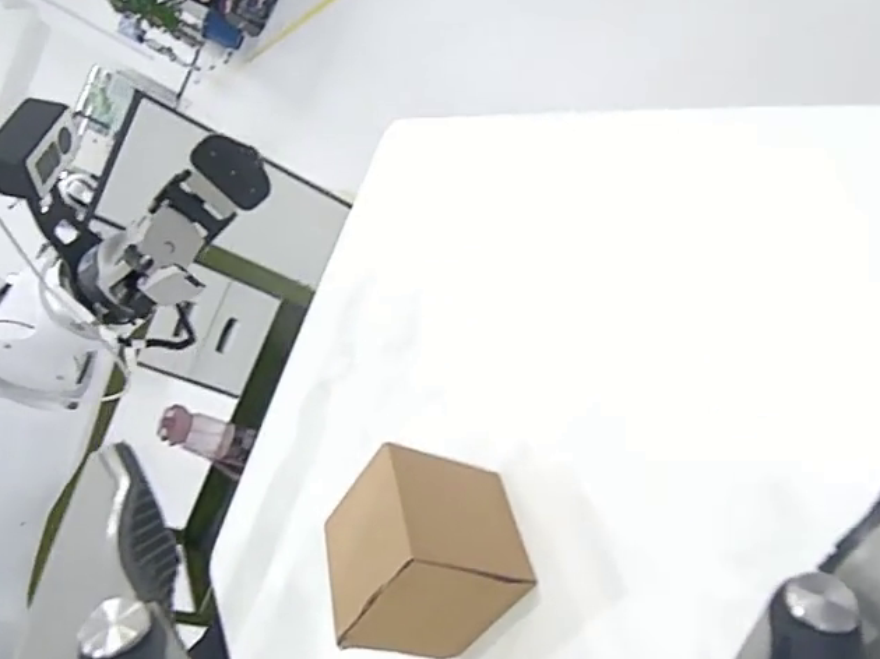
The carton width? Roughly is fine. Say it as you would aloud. one hundred twenty-three millimetres
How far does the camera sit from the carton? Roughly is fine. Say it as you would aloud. three hundred thirty-one millimetres
